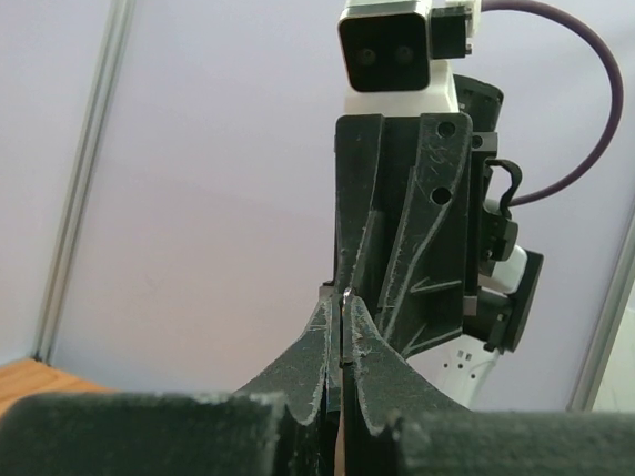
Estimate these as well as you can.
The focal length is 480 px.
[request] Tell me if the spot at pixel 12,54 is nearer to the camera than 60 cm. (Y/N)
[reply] N
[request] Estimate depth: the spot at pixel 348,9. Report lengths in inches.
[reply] 9 in
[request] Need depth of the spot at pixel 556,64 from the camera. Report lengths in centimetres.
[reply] 80 cm
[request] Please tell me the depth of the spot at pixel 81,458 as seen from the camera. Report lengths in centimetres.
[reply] 3 cm
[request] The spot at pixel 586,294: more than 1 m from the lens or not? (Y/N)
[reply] N
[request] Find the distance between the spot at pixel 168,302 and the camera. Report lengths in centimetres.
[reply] 97 cm
